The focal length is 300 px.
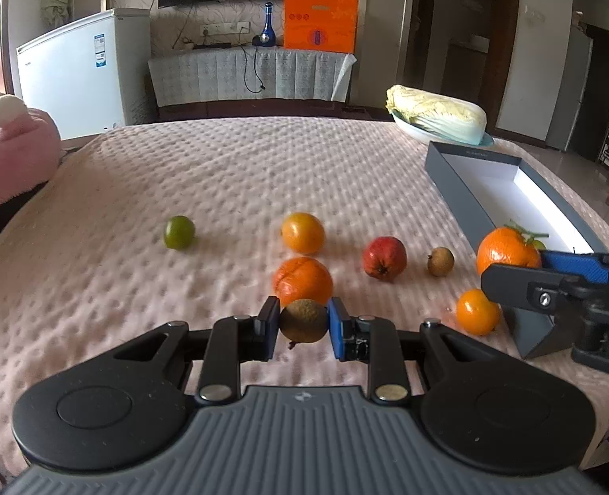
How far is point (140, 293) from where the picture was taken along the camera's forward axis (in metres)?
0.202

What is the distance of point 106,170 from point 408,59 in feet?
7.364

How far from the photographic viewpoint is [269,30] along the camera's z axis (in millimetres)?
1540

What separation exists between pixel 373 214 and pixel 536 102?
307.8 centimetres

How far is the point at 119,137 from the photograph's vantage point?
1.429ft

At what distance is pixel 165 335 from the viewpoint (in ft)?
0.300

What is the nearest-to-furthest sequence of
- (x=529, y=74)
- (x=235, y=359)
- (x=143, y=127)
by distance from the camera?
(x=235, y=359) → (x=143, y=127) → (x=529, y=74)

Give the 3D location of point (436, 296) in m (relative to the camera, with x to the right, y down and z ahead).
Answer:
(0.105, 0.040, 0.218)

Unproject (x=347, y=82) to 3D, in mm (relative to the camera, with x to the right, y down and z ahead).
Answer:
(253, -971, 1555)

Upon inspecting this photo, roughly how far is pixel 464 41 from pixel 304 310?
3.912m

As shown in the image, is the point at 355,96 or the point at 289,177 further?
the point at 355,96

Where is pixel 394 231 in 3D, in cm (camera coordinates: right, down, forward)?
(8.7, -1.5, 27.8)

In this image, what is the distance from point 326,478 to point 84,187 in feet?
1.375

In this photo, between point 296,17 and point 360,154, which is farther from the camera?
point 296,17

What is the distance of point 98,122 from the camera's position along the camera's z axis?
1.350 meters

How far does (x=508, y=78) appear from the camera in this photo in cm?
184.5

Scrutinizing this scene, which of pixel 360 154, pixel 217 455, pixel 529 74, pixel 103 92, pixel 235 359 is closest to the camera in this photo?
pixel 217 455

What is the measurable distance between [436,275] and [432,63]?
3.659m

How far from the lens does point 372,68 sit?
1843 millimetres

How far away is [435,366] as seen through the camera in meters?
0.074

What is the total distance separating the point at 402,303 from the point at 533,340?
0.355 ft

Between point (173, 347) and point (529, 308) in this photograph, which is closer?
point (173, 347)

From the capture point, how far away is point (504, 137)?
7.394ft
